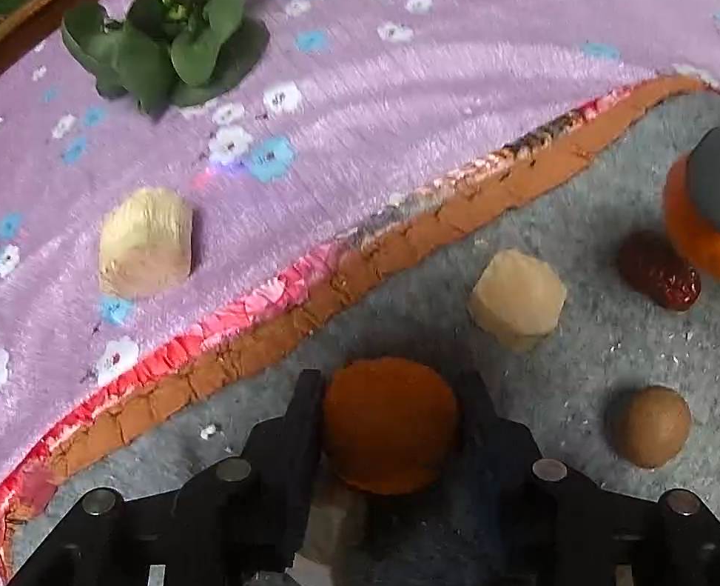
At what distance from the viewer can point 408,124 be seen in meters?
0.184

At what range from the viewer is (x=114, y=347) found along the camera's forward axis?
161mm

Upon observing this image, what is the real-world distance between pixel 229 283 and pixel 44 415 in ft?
0.343

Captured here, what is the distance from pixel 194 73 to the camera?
0.726 ft

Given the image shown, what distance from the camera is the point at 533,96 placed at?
179 millimetres

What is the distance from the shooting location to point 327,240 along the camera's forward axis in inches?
6.16

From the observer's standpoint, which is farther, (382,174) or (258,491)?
(382,174)

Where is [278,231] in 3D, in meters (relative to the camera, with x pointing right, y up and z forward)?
(-0.031, 0.023, 0.172)

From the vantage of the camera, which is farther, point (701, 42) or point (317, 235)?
point (701, 42)

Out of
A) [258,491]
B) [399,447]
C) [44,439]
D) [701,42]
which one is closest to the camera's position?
[258,491]

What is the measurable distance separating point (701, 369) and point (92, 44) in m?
0.314

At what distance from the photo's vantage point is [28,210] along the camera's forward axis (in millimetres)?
231

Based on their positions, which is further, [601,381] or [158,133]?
[158,133]

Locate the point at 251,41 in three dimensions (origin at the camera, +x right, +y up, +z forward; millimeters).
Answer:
(-68, 150, 240)

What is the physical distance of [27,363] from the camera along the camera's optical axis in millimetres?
173

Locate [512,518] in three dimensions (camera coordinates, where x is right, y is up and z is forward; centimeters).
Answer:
(2.6, -4.0, 7.0)

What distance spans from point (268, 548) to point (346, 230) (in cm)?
11.0

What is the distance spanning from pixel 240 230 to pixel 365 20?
0.524ft

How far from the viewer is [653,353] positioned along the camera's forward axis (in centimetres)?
11.9

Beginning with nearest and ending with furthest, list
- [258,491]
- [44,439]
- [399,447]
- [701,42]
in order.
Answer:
[258,491]
[399,447]
[44,439]
[701,42]

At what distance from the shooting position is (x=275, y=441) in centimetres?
9.1

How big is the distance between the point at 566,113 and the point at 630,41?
0.096 meters
